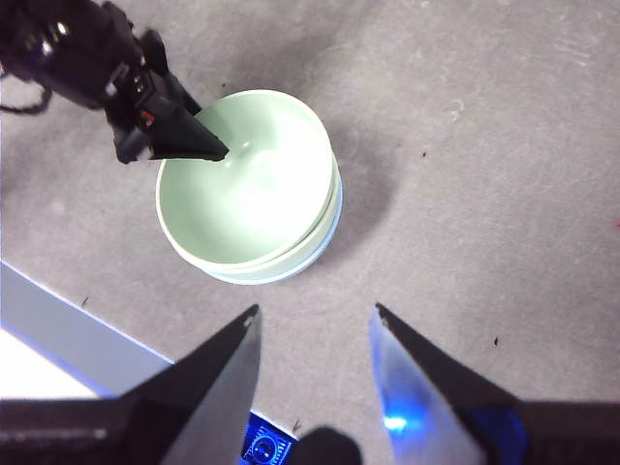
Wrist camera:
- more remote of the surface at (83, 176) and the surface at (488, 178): the surface at (83, 176)
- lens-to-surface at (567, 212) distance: 34.8 centimeters
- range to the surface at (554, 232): 34.5 centimeters
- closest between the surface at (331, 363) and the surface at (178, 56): the surface at (331, 363)
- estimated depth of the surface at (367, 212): 37.7 centimeters
